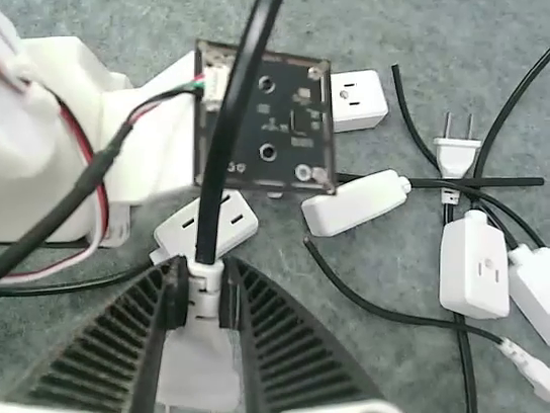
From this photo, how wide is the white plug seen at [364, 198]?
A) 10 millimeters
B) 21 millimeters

B

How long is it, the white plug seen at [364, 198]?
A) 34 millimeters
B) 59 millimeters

B

